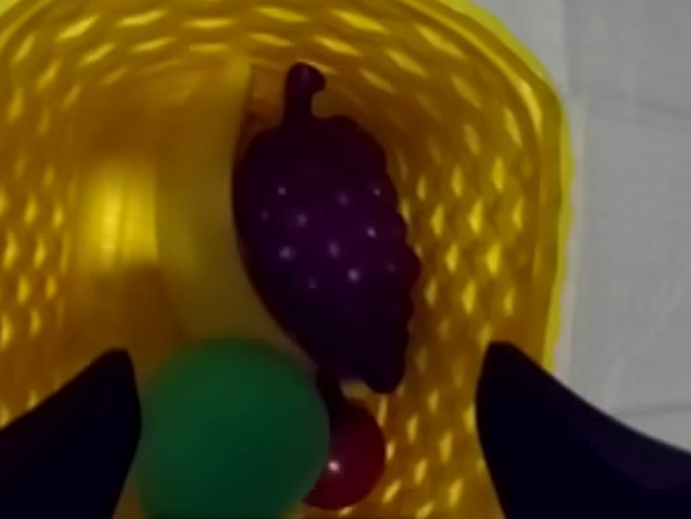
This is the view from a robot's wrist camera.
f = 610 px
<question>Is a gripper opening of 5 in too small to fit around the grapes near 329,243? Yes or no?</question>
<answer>No</answer>
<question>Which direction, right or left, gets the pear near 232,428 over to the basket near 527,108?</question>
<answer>Right</answer>
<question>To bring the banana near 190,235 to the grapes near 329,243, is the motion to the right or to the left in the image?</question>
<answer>Right</answer>
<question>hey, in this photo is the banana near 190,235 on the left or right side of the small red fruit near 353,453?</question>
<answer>Left</answer>
